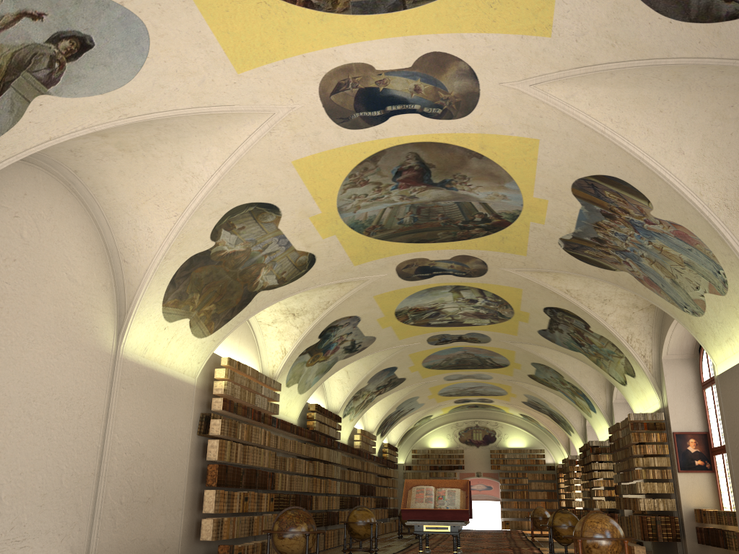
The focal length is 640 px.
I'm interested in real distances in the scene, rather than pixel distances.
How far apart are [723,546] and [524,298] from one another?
7735 millimetres

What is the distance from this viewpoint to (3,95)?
24.6 feet

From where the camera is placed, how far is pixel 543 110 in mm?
9664

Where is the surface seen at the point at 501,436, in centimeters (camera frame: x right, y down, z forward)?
(862, 962, 4186)

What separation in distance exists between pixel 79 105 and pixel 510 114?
20.4 feet

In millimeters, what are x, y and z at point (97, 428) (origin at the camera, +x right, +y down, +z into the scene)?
(-4724, 2412, 11094)

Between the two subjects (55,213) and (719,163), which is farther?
(55,213)

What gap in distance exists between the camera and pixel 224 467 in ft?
48.0

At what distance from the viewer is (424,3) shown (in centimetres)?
801

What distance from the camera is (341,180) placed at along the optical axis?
12.2 meters

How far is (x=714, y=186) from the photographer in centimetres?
973

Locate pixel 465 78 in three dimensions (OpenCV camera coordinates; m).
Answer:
(1.41, -3.08, 9.36)

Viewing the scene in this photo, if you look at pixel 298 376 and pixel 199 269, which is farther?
pixel 298 376

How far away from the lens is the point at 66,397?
33.9ft

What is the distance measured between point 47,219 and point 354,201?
5.66 meters

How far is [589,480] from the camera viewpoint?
1013 inches

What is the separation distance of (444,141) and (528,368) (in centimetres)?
1804

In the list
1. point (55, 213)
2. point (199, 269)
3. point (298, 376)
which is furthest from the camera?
point (298, 376)

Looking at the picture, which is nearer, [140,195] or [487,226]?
[140,195]

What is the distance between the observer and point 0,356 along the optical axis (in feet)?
29.5

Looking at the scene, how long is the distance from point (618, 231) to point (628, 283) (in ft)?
7.01

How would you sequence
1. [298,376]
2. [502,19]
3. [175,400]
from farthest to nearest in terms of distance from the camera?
[298,376] > [175,400] > [502,19]

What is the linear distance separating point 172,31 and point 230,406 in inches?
372
